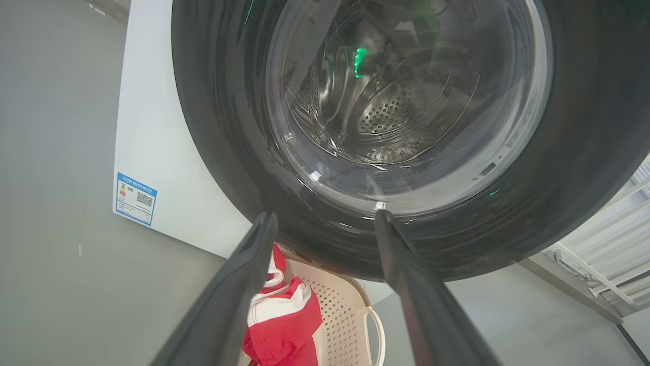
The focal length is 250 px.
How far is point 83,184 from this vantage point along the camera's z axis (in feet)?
1.599

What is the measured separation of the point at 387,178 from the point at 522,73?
217 mm

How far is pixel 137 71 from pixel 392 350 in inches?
29.25

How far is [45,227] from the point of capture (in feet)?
1.336

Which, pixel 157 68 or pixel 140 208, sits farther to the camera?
pixel 140 208

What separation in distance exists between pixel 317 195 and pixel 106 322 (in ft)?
1.262

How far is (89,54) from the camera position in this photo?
73.0 centimetres

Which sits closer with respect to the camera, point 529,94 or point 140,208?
point 529,94

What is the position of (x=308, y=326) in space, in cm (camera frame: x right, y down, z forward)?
(-2.4, 23.4, 38.4)

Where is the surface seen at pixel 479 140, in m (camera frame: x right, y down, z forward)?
(0.220, -0.050, 0.349)

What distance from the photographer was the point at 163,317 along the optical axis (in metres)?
0.413

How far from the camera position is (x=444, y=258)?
33.7 centimetres

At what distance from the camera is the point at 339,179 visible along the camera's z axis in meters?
0.397

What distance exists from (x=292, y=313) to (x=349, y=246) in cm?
13.0

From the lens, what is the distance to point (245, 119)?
31.1cm

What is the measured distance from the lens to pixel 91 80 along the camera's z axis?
670 millimetres

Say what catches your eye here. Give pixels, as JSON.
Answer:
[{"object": "holey steel drum", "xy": [391, 111]}]
